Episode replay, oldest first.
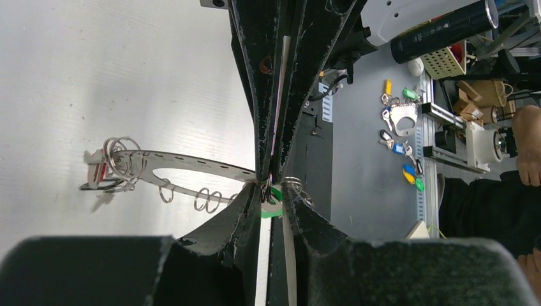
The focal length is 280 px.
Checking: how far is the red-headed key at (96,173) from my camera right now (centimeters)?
29.6
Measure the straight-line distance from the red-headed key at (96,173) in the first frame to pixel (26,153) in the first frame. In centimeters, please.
6.1
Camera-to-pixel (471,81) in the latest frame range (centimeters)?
317.7
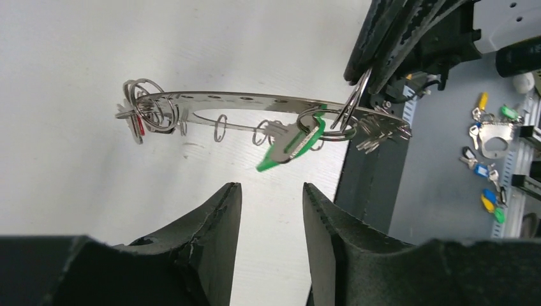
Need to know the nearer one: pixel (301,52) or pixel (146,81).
pixel (146,81)
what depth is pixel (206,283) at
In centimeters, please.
7.4
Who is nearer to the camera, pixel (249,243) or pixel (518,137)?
pixel (249,243)
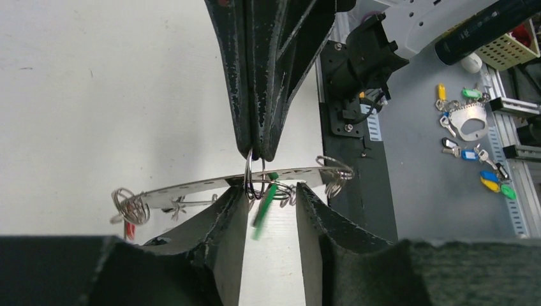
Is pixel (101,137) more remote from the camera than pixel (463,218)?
No
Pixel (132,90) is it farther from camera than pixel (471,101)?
No
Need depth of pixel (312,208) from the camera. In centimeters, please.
10.3
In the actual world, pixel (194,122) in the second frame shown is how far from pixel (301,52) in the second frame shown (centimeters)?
19.2
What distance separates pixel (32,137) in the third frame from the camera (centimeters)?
32.2
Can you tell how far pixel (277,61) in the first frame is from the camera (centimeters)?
9.9
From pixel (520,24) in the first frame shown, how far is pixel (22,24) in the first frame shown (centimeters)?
425.3
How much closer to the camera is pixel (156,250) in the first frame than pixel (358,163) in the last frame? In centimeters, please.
45.4
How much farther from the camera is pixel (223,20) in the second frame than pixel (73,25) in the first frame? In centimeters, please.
5.9
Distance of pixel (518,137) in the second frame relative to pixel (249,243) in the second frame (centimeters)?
73.1
